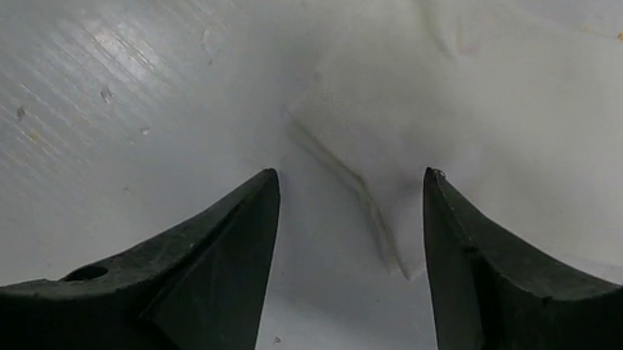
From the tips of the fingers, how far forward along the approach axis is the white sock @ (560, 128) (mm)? 27
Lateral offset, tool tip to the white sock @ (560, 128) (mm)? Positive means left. -70
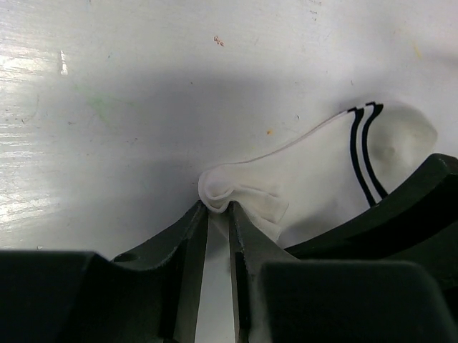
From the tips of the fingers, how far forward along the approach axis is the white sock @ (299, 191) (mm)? 27
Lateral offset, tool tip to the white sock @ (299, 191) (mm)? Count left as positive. -52
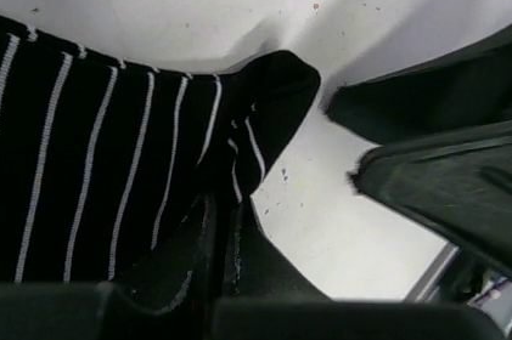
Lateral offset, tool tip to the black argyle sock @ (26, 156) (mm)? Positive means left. 43
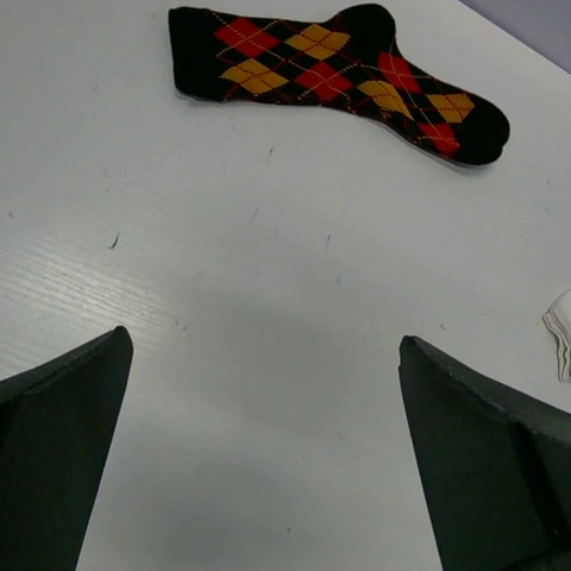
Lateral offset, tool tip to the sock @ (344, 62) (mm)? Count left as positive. -55
